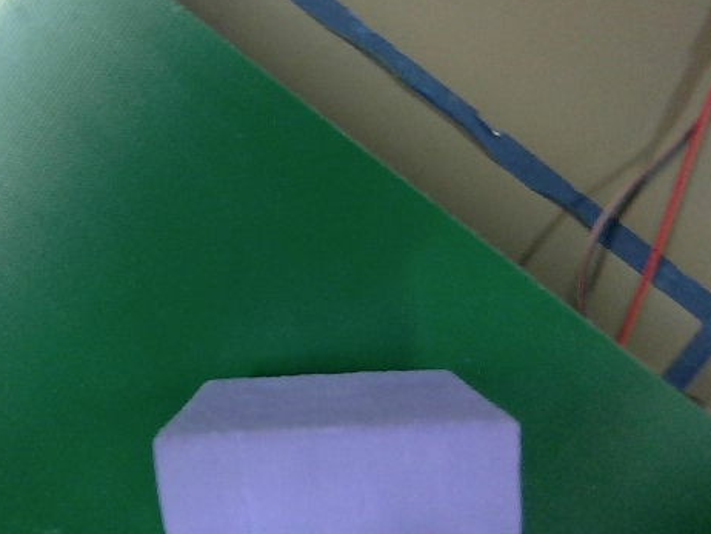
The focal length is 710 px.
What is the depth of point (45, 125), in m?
0.18
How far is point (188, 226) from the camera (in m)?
0.18
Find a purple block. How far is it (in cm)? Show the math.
Pixel: (342, 507)
Endpoints: (162, 507), (519, 507)
Size in the image = 519 − 162 = 357 px
Actual size ≈ 6.3 cm
Distance from the camera = focal length × actual size / size in the image = 710 × 6.3 / 357 = 12.5 cm
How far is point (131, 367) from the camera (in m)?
0.19
